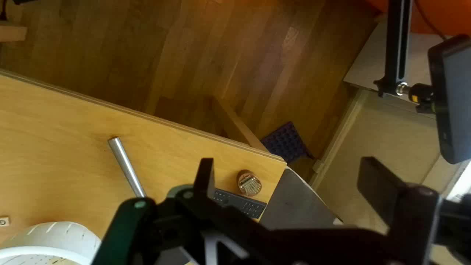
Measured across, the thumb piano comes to two inches.
